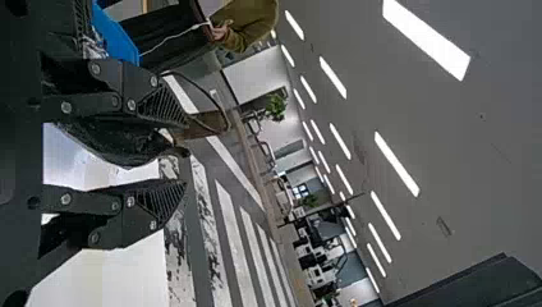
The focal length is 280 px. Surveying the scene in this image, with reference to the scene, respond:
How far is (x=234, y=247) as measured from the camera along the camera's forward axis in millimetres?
3491

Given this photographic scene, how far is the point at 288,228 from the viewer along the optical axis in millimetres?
7048

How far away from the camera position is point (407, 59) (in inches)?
122.74

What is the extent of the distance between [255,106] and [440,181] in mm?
6122

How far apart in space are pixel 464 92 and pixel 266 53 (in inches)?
266.23

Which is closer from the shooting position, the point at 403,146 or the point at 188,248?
the point at 188,248

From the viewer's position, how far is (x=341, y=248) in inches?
382.48

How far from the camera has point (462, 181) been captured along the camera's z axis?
301.5 cm

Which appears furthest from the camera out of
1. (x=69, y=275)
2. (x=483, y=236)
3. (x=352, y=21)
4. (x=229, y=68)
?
(x=229, y=68)

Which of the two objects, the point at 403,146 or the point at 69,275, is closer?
the point at 69,275

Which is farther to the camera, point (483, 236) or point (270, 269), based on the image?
point (270, 269)

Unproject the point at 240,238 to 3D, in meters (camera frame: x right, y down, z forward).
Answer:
(-0.490, 1.231, 3.952)

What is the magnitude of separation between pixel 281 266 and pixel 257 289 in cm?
252.8

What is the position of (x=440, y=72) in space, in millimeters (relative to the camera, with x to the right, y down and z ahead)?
(1595, -774, 2665)

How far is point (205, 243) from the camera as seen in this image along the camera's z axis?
2673 millimetres

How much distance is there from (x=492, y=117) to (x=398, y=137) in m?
1.88

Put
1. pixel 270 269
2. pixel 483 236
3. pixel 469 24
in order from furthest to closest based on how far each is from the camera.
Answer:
1. pixel 270 269
2. pixel 483 236
3. pixel 469 24

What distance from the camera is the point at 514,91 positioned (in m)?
1.98

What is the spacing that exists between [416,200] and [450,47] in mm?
2687

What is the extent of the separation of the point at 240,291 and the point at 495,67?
3.12 meters

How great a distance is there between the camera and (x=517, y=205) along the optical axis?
93.56 inches

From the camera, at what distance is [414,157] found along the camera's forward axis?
12.703 feet

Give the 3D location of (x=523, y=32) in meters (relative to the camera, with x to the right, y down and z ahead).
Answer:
(1.591, -0.768, 1.772)
